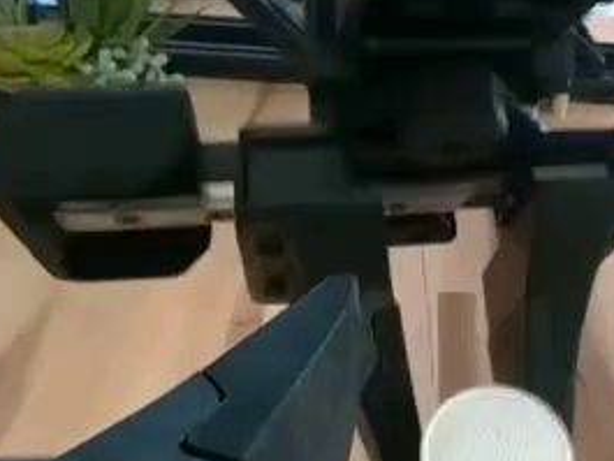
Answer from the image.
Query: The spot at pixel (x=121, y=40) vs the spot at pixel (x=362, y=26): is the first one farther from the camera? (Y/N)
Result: Y
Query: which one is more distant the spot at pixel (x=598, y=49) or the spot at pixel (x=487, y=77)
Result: The spot at pixel (x=598, y=49)
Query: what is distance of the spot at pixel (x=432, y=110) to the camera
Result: Around 159 mm
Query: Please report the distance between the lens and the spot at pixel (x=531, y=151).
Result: Around 164 mm
